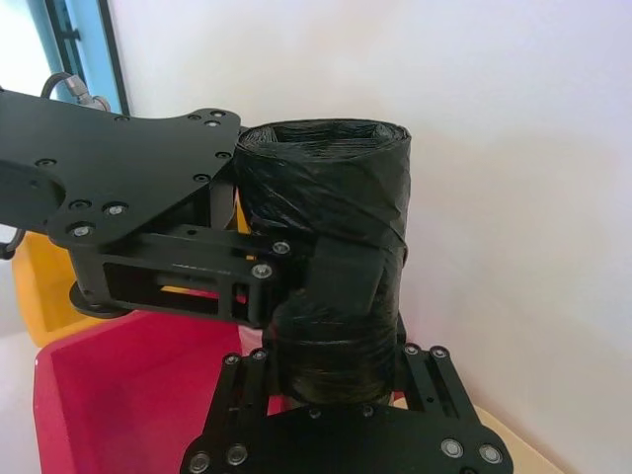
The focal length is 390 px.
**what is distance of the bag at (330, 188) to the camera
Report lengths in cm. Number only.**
10.2

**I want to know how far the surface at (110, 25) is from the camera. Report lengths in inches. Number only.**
28.6

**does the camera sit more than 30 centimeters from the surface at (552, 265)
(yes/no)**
no

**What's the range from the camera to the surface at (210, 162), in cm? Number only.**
11.8

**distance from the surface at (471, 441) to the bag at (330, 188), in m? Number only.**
0.074

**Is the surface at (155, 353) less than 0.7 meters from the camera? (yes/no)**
yes

